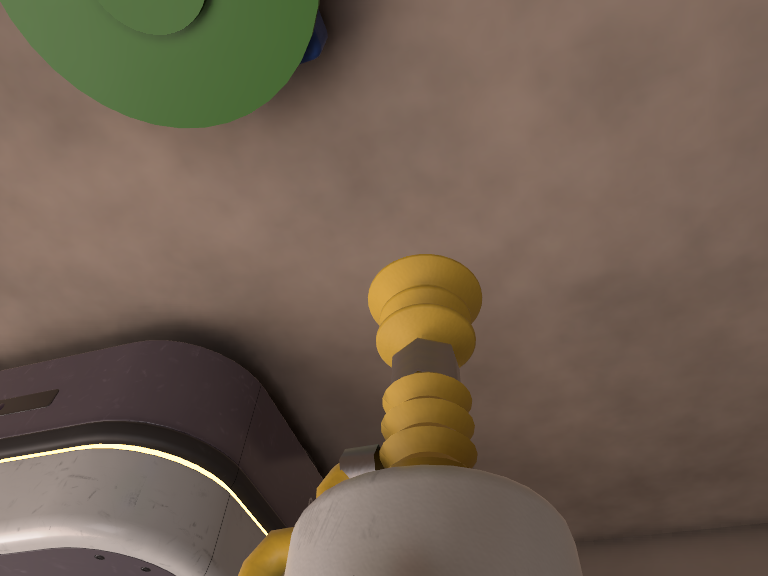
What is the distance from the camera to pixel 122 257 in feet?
1.924

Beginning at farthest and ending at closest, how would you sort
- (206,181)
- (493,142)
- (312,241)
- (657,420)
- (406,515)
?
(657,420) → (312,241) → (206,181) → (493,142) → (406,515)

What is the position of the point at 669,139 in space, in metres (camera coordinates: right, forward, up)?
(0.242, 0.481, 0.126)

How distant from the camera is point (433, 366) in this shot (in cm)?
10.1

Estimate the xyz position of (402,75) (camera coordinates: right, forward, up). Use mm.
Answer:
(15, 458, 171)

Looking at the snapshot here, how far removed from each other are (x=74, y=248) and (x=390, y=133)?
1.143ft

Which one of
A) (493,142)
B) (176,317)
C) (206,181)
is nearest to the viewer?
(493,142)

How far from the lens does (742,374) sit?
0.652m

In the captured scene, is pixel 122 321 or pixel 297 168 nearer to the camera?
pixel 297 168

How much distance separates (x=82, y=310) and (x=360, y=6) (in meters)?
0.450

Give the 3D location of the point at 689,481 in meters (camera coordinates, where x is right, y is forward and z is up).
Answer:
(0.424, 0.788, -0.268)

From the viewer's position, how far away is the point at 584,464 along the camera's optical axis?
774 millimetres

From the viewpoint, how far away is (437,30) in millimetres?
435

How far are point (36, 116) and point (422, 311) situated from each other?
0.518 m

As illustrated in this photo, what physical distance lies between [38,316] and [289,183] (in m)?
0.353

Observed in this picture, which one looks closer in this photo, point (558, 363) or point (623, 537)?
point (558, 363)

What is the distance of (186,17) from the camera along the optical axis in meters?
0.373

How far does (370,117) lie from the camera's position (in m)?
0.481

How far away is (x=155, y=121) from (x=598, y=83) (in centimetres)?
34.8

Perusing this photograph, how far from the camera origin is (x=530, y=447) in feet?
2.480

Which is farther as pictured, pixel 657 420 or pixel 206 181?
pixel 657 420

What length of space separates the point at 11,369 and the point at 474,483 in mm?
727

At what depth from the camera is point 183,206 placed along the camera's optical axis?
0.545m
